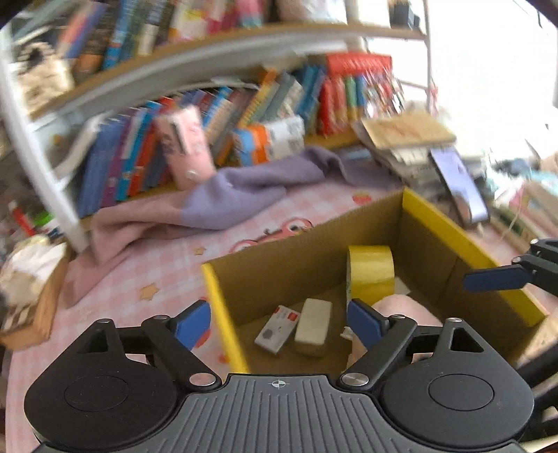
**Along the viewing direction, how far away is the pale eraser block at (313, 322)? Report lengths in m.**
~0.252m

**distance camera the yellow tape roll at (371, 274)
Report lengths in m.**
~0.231m

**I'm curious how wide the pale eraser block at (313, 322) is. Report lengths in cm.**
~3.2cm

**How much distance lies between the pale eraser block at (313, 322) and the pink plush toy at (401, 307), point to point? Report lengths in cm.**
~9.9cm

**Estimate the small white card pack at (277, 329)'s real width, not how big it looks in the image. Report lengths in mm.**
~30mm

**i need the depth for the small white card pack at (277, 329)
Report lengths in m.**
~0.277m

